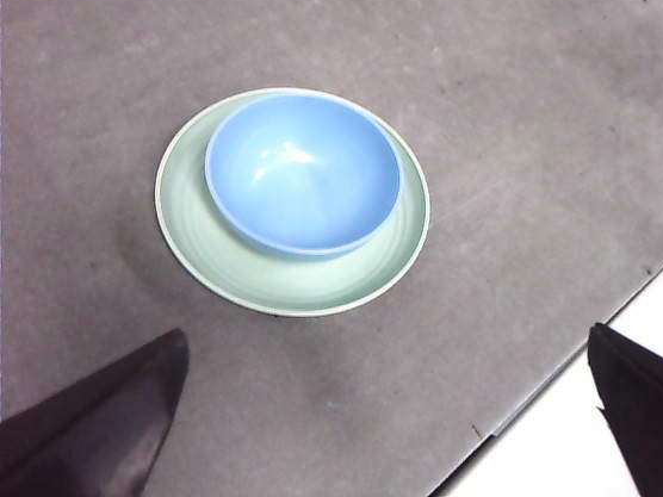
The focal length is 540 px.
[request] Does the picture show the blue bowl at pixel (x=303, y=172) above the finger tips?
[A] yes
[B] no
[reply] [A] yes
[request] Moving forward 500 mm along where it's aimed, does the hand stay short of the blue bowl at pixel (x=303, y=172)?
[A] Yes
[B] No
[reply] [B] No
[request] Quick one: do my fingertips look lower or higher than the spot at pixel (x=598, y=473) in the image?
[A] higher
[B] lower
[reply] [A] higher
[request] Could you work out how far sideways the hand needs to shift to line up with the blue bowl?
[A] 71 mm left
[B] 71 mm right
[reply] [A] 71 mm left
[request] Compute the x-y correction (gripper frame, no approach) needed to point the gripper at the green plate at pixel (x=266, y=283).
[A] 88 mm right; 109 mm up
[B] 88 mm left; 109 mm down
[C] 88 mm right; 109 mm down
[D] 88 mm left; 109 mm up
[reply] [B] 88 mm left; 109 mm down
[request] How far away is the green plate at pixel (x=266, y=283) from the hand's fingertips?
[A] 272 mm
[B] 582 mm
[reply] [A] 272 mm
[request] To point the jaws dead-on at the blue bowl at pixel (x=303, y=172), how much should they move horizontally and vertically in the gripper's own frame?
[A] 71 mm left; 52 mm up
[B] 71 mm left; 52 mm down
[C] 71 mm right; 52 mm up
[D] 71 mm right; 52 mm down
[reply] [B] 71 mm left; 52 mm down
